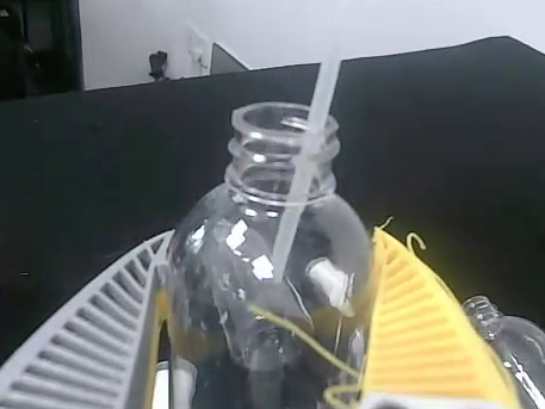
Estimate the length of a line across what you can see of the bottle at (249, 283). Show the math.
Real span ≈ 4.1 cm
Edge pixels: (165, 283), (373, 283)
Span in pixels = 373 - 165 = 208 px
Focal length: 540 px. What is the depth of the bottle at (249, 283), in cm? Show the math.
Depth = focal length × real span / span in pixels = 540 × 4.1 / 208 = 10.6 cm
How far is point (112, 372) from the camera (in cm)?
8.7
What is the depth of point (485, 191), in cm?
45.2
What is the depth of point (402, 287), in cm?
10.6
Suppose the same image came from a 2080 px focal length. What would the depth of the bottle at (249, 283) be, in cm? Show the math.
Depth = focal length × real span / span in pixels = 2080 × 4.1 / 208 = 41.0 cm
